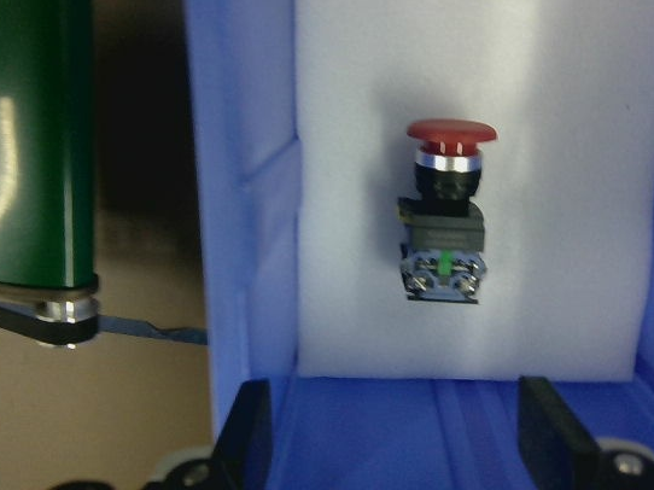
Relative to where the gripper currently aims, the blue bin located at (346, 435) lies 14 mm left and 60 mm down.
To line the gripper up with the red button located at (447, 136), it needs to move 27 mm right.
Measured along the approach axis, the fingertips are short of the blue bin located at (346, 435) by 90 mm.
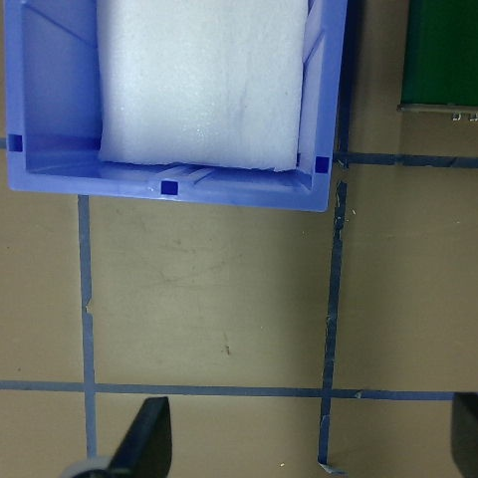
Relative to where the gripper currently aims, the white foam located at (201, 75) lies 72 mm left and 167 mm up.
Measured along the approach axis, the fingertips are short of the white foam located at (201, 75) by 238 mm.
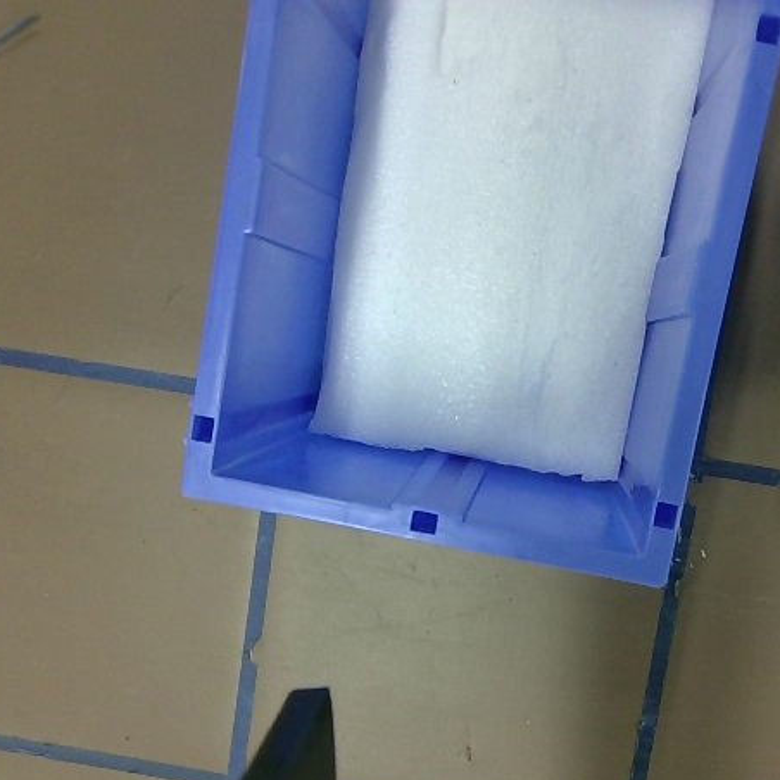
Relative to where the gripper currently aims, the white foam located at (522, 125) lies 8 mm left and 178 mm up.
Measured along the approach axis, the fingertips are short of the white foam located at (522, 125) by 272 mm.
